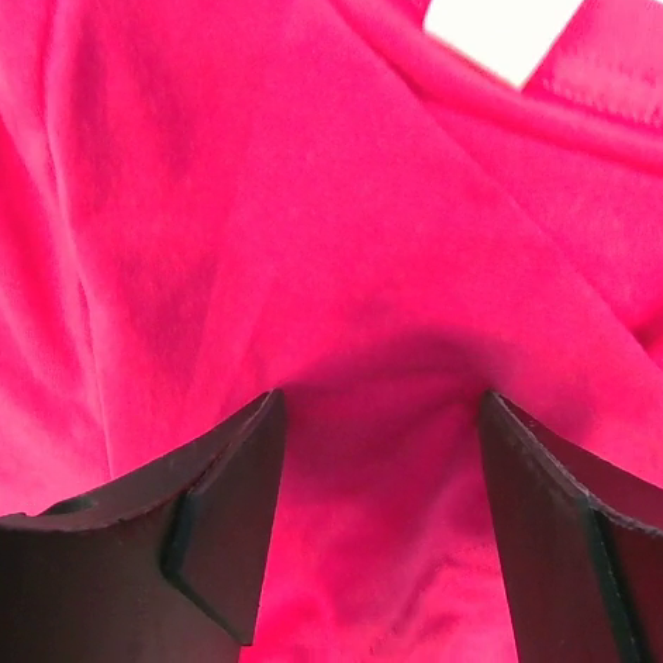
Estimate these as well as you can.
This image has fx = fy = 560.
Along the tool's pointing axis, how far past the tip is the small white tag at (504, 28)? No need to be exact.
~2 in
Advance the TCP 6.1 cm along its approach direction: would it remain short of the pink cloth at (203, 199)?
nope
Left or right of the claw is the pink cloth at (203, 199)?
left
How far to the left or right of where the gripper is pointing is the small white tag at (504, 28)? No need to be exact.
1 in right
